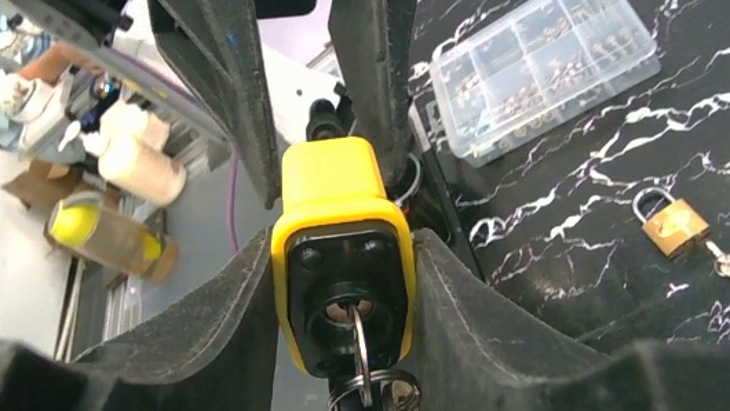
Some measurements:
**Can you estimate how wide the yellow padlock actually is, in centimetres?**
3.8 cm

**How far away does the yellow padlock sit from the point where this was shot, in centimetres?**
44.1 cm

